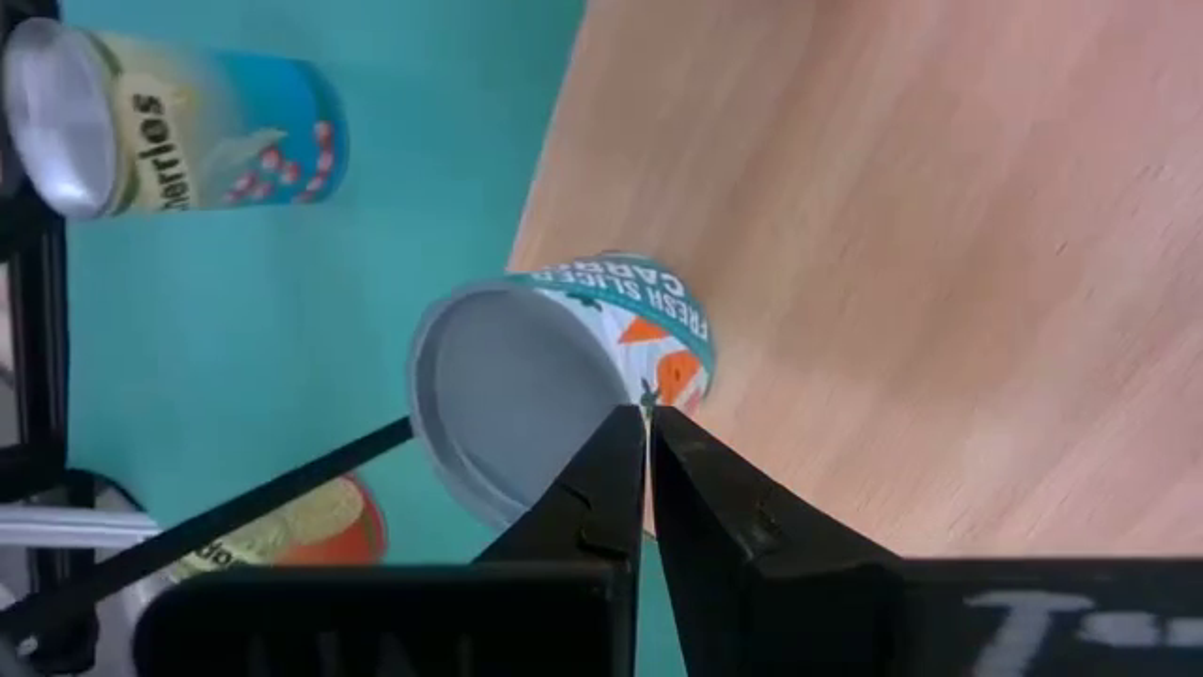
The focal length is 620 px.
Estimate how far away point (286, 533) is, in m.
0.297
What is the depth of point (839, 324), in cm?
15.8
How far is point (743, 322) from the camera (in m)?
0.170
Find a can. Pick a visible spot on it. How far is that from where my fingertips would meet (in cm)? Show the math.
Where the fingertips would meet: at (657, 440), depth ≈ 10.9 cm
Can: at (160, 128), depth ≈ 21.5 cm
Ahead = object depth - fingertip depth = 21.5 - 10.9 = 10.6 cm
Right of the fingertips ≈ -16.5 cm
Down from the fingertips ≈ -9.2 cm
Straight-line distance = sqrt(ahead^2 + right^2 + down^2) = sqrt(10.6^2 + (-16.5)^2 + (-9.2)^2) = 21.7 cm
